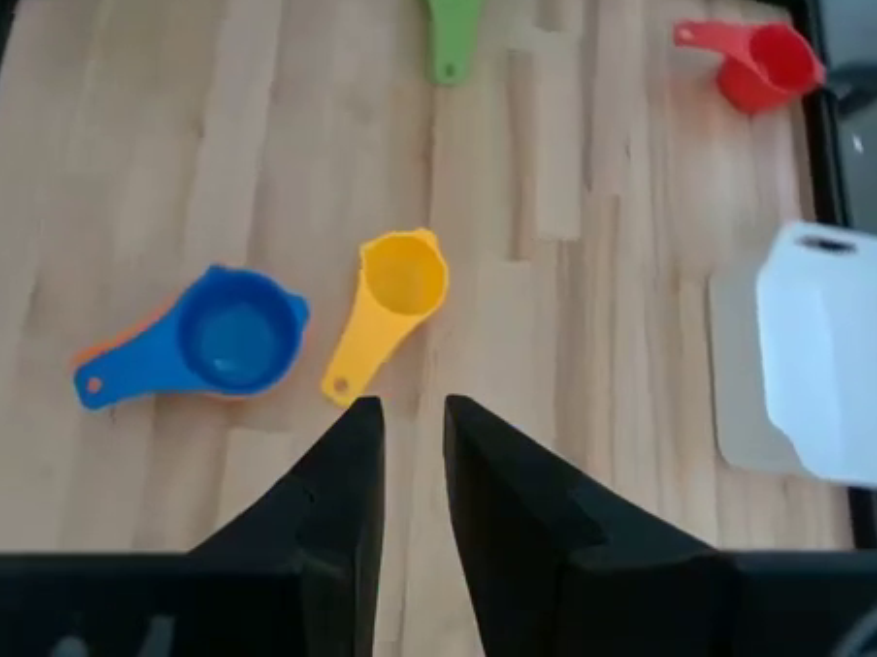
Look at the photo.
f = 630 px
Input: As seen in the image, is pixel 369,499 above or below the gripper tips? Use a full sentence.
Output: Pixel 369,499 appears below the gripper tips in the image.
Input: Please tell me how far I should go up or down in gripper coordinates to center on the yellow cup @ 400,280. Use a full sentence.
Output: In the tool frame, the vertical correction needed to align with the yellow cup @ 400,280 is 0.084 meters down.
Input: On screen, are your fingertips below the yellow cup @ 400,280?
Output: Yes.
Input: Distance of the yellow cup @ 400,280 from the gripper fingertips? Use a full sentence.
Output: The distance separating the yellow cup @ 400,280 from the fingertips is 0.356 meters.
